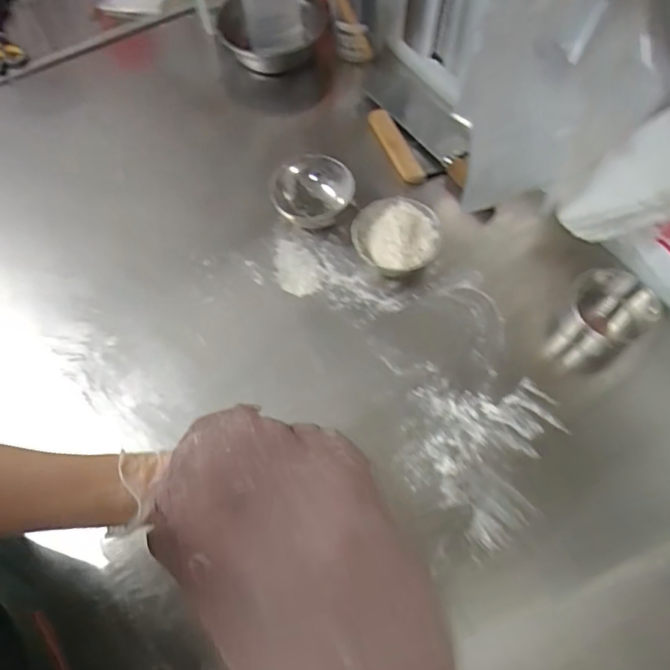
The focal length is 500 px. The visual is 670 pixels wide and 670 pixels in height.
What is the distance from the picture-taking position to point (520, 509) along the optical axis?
0.54 meters

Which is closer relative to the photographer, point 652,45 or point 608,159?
point 652,45

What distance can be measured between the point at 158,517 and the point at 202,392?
219mm

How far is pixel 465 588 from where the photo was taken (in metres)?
0.52

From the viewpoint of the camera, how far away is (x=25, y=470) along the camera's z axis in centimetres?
37.8

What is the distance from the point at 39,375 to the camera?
702 millimetres

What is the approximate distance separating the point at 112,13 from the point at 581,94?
0.86 metres

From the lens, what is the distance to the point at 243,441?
0.43m

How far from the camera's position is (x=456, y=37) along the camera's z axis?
2.320ft

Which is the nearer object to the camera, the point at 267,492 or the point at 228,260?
the point at 267,492

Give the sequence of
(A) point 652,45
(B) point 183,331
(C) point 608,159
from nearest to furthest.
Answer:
1. (A) point 652,45
2. (C) point 608,159
3. (B) point 183,331

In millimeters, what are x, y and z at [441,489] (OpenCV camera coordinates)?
(117, 170, 552)

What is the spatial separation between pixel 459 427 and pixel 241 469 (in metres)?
0.27

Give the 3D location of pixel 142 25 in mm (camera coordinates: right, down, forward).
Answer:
(-371, -595, 961)

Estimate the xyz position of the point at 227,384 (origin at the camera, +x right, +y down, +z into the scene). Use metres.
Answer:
(-0.134, 0.062, 0.622)

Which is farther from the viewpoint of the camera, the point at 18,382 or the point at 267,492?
the point at 18,382

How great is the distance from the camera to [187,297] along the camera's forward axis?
671 millimetres

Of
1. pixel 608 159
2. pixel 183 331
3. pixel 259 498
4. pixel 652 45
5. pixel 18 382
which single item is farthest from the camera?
pixel 18 382

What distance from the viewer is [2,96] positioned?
87.9cm

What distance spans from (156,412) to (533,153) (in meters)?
0.55

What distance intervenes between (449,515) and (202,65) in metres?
0.84

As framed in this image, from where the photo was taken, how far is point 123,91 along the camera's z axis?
0.93 m

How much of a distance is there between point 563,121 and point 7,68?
3.022ft
